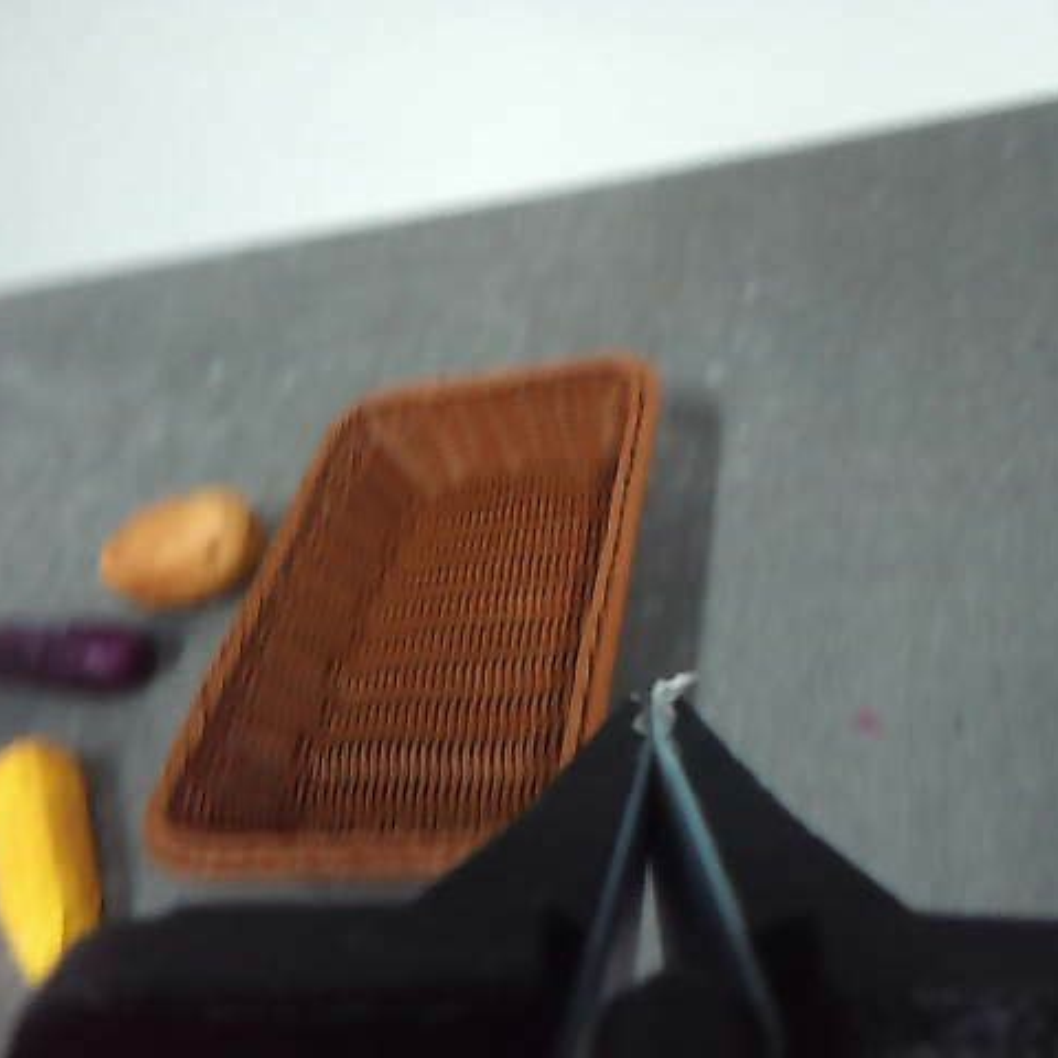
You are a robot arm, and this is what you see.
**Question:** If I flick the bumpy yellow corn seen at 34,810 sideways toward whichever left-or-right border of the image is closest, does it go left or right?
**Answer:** left

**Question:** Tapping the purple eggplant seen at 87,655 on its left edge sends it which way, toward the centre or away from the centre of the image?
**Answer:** toward the centre

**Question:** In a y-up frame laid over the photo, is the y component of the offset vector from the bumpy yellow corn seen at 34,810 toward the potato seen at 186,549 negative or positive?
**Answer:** positive

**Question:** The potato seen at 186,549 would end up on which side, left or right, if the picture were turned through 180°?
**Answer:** right

